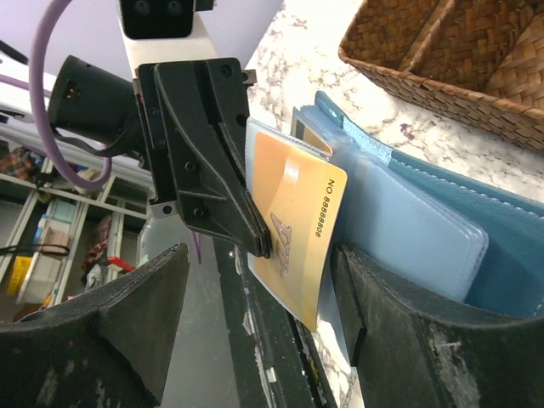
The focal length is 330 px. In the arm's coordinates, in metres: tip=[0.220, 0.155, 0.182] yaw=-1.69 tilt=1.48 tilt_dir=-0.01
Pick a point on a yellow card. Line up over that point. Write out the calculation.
Yellow card: at (297, 190)
Where the gripper would land: (280, 255)
Offset right in the image: about 0.031 m
Offset up in the image: about 0.013 m
Image right, in the arm's axes = (cos(yaw), sin(yaw)) = (cos(-1.69), sin(-1.69)) = (-0.119, -0.993)
Image up, in the arm's axes = (-sin(yaw), cos(yaw)) = (0.993, -0.119)
Move = offset right * image right + offset up * image up = 0.031 * (-0.119, -0.993) + 0.013 * (0.993, -0.119) = (0.009, -0.032) m
Target = tip + move = (0.220, 0.155) + (0.009, -0.032) = (0.229, 0.123) m
Length of the move = sqrt(0.009^2 + (-0.032)^2) = 0.033 m
Lined up before moving (within 0.02 m)? 0.033 >= 0.02, so no
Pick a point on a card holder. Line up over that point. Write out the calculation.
Card holder: at (507, 286)
Where the gripper would land: (280, 255)
Offset right in the image: about 0.077 m
Offset up in the image: about -0.032 m
Image right, in the arm's axes = (cos(yaw), sin(yaw)) = (cos(-1.69), sin(-1.69)) = (-0.119, -0.993)
Image up, in the arm's axes = (-sin(yaw), cos(yaw)) = (0.993, -0.119)
Move = offset right * image right + offset up * image up = 0.077 * (-0.119, -0.993) + (-0.032) * (0.993, -0.119) = (-0.041, -0.073) m
Target = tip + move = (0.220, 0.155) + (-0.041, -0.073) = (0.179, 0.082) m
Length of the move = sqrt((-0.041)^2 + (-0.073)^2) = 0.084 m
Lined up before moving (within 0.02 m)? 0.084 >= 0.02, so no
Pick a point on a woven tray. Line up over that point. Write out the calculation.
Woven tray: at (463, 59)
Where the gripper would land: (280, 255)
Offset right in the image: about 0.079 m
Offset up in the image: about 0.162 m
Image right, in the arm's axes = (cos(yaw), sin(yaw)) = (cos(-1.69), sin(-1.69)) = (-0.119, -0.993)
Image up, in the arm's axes = (-sin(yaw), cos(yaw)) = (0.993, -0.119)
Move = offset right * image right + offset up * image up = 0.079 * (-0.119, -0.993) + 0.162 * (0.993, -0.119) = (0.151, -0.098) m
Target = tip + move = (0.220, 0.155) + (0.151, -0.098) = (0.371, 0.057) m
Length of the move = sqrt(0.151^2 + (-0.098)^2) = 0.180 m
Lined up before moving (within 0.02 m)? 0.180 >= 0.02, so no
